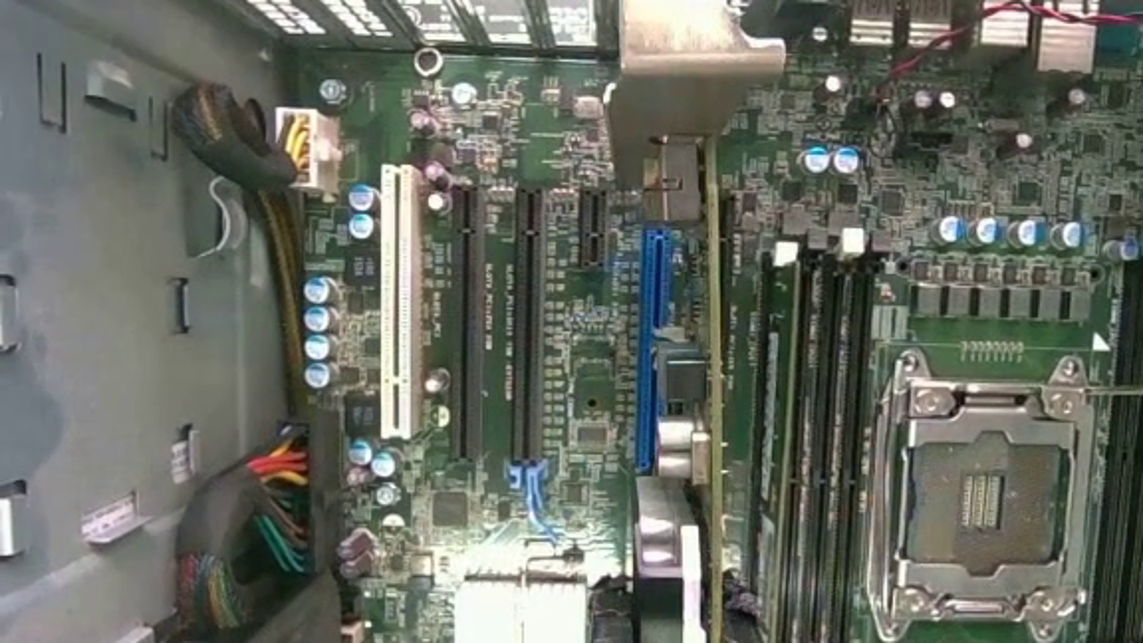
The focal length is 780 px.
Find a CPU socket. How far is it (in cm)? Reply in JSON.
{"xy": [981, 463], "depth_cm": 26.6}
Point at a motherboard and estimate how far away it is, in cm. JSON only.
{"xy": [973, 247], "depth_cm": 26.0}
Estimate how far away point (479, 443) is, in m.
0.261
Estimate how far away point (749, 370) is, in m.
0.262
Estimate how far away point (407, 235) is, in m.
0.242
